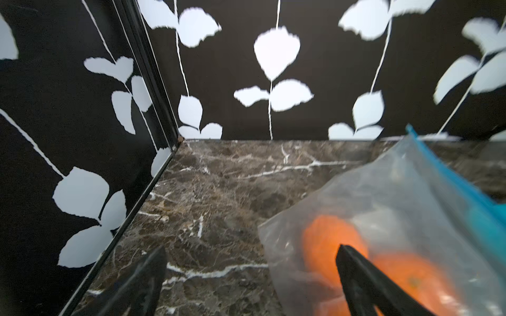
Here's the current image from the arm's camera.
How far does the TCP still need to travel forward to reach the level of the orange at pixel (x=329, y=233)? -> About 9.3 centimeters, forward only.
Gripper needs to go left or right to reach the orange at pixel (x=329, y=233)? -> Confirmed: right.
